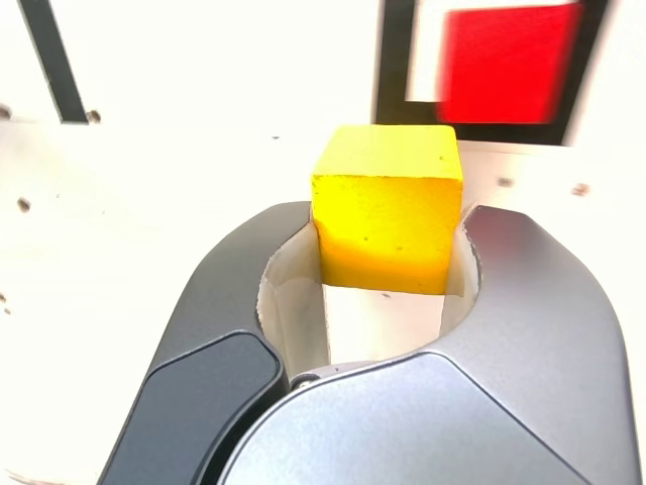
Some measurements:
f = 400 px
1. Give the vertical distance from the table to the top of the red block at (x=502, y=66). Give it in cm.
3.9
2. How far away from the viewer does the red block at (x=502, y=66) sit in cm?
14.8
